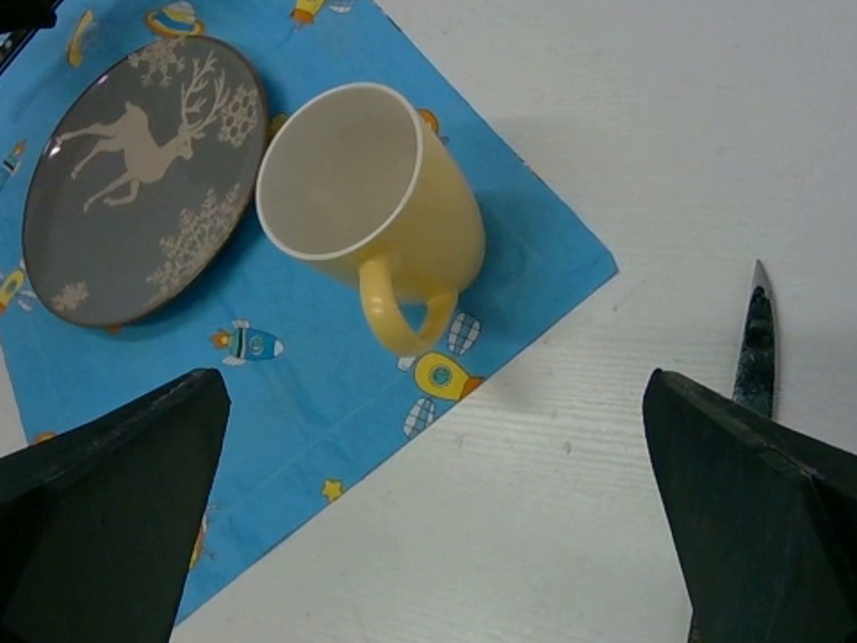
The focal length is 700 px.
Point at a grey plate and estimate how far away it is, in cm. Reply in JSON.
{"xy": [141, 189], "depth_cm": 47.9}
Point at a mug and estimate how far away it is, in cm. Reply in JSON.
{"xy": [362, 195], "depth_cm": 33.2}
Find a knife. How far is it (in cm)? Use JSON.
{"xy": [754, 387], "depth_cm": 28.5}
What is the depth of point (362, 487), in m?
0.349
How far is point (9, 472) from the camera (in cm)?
8.9
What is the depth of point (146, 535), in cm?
11.0
